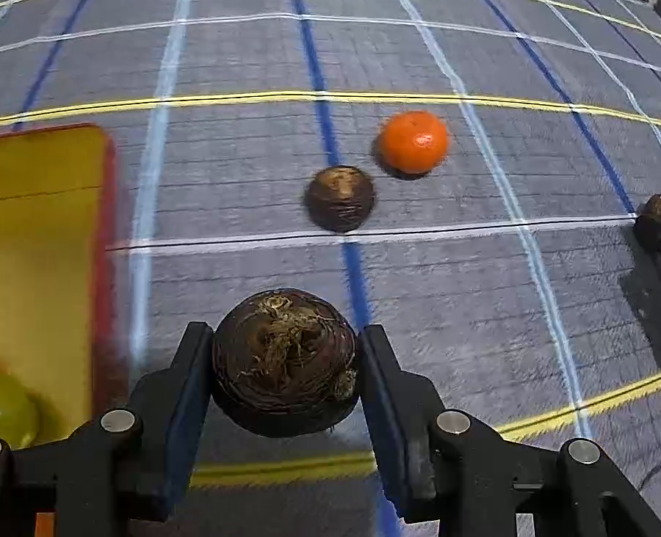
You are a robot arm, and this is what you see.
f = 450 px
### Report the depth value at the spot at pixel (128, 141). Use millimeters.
Roughly 241 mm.

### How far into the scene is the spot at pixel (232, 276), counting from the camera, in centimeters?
Roughly 20.7 cm.

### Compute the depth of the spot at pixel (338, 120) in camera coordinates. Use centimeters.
Roughly 26.9 cm.

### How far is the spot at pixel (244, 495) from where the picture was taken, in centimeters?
Roughly 16.0 cm.

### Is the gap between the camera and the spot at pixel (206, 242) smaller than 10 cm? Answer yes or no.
No.

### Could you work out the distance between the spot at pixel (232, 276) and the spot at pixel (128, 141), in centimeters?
Roughly 11.4 cm.

